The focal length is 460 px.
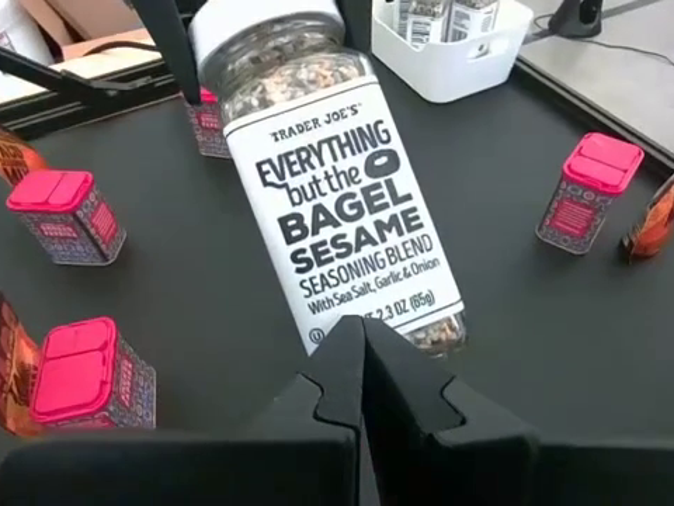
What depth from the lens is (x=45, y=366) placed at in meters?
0.278

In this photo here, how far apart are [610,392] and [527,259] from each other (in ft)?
0.420

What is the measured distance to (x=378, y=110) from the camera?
11.5cm

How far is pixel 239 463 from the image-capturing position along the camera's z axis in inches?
1.34

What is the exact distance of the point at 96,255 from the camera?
421mm

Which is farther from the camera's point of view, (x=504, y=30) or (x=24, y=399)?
(x=504, y=30)

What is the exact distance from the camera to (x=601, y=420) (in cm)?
32.6

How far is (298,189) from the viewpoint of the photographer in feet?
0.379

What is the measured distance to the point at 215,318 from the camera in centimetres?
39.1

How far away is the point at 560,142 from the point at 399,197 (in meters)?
0.475

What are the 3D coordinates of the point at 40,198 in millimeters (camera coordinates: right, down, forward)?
(-252, -46, 375)

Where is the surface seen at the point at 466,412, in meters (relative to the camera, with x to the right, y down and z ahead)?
(0.017, 0.022, 0.062)

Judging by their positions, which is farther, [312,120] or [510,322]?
[510,322]

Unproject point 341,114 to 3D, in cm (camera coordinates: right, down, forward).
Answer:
(0.1, -3.5, 11.4)

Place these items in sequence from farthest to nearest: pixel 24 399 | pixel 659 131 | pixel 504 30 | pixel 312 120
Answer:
pixel 659 131, pixel 504 30, pixel 24 399, pixel 312 120

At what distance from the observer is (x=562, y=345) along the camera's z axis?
36.3cm

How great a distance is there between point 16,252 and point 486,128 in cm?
53.0

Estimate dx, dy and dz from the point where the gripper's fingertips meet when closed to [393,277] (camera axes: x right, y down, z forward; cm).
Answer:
(0.8, -1.2, 1.1)

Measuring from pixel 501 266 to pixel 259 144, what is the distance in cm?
34.5

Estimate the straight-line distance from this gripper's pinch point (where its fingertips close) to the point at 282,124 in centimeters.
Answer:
5.5

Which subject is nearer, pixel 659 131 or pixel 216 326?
pixel 216 326

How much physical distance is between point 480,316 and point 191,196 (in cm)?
31.8

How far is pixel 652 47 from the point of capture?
2225 mm

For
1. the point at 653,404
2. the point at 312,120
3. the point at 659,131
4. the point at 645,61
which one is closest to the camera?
the point at 312,120

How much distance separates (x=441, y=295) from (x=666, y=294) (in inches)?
14.28

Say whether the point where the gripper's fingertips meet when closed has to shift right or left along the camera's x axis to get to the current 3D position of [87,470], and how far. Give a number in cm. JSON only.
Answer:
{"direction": "left", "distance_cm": 2.6}

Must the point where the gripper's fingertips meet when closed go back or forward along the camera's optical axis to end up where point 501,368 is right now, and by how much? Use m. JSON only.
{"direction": "forward", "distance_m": 0.243}
